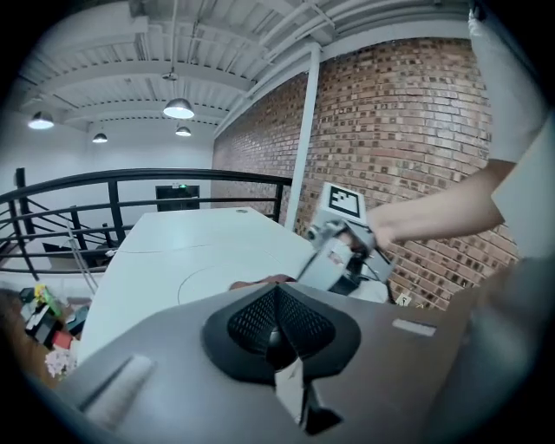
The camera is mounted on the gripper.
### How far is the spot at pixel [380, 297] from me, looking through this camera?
0.22 meters

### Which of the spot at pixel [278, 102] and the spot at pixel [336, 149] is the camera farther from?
The spot at pixel [278, 102]

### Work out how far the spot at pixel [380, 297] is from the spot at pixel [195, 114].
5.16 meters

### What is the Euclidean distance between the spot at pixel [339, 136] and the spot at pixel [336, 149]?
0.12 meters

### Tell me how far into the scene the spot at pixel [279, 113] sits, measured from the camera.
1.49 meters

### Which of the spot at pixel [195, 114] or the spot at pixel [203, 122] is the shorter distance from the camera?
The spot at pixel [195, 114]

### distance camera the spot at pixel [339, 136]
0.93 meters

